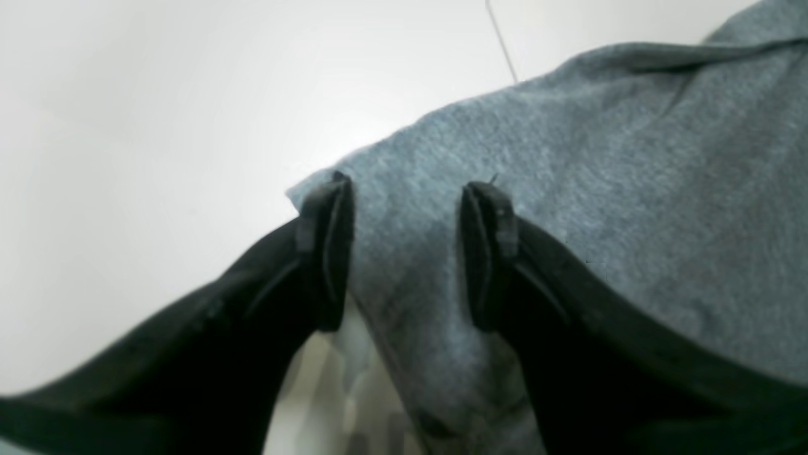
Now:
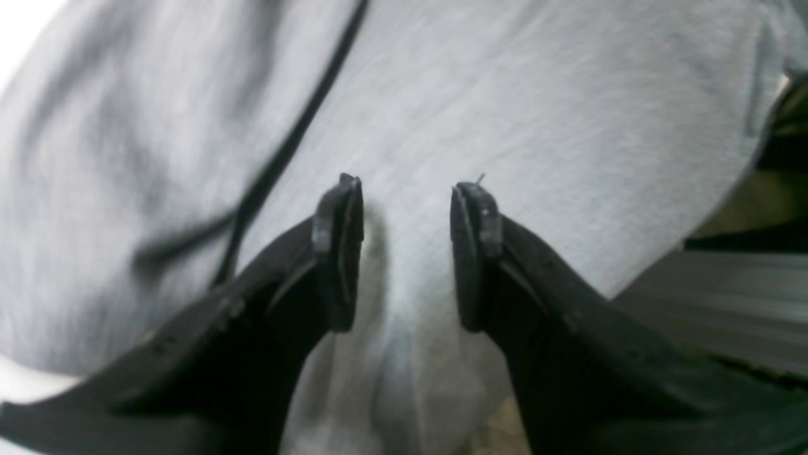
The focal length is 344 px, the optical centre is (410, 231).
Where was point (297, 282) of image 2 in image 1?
on the gripper
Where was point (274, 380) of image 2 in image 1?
on the gripper
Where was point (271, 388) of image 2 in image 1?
on the gripper
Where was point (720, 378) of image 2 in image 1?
on the gripper
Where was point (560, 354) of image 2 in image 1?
on the gripper
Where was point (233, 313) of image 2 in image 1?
on the gripper
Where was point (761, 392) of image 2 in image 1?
on the gripper
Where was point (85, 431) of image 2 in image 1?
on the gripper
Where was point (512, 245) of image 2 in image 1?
on the gripper
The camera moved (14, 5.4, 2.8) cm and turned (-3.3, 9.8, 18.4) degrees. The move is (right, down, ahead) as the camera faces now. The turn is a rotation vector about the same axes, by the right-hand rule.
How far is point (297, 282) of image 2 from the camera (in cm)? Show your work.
Same point in image 1: it moves with the camera, so can't triangulate
Estimated depth ~ 7.6 cm
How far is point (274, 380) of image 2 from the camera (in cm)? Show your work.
Same point in image 1: it moves with the camera, so can't triangulate
Estimated depth ~ 7.6 cm
